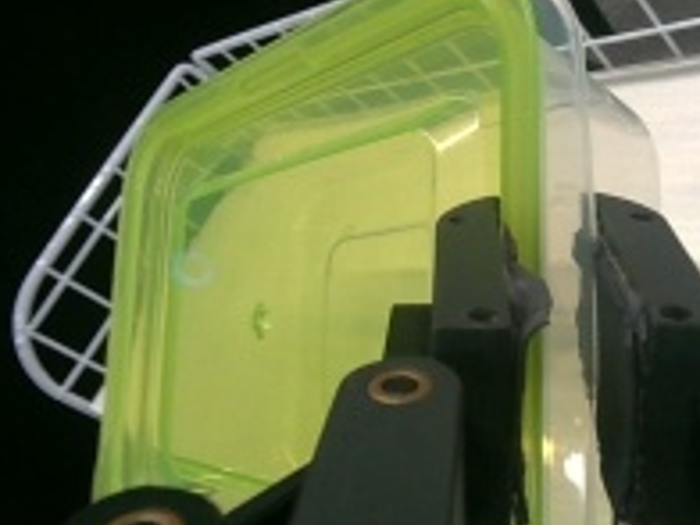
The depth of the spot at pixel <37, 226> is 119.8 cm.
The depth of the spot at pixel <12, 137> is 116.3 cm.
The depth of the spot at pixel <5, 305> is 118.8 cm.
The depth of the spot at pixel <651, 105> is 20.4 cm.
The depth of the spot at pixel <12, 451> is 121.5 cm.
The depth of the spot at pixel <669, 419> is 7.5 cm.
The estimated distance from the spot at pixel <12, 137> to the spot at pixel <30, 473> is 48.5 cm.
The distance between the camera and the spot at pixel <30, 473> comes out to 123.2 cm.
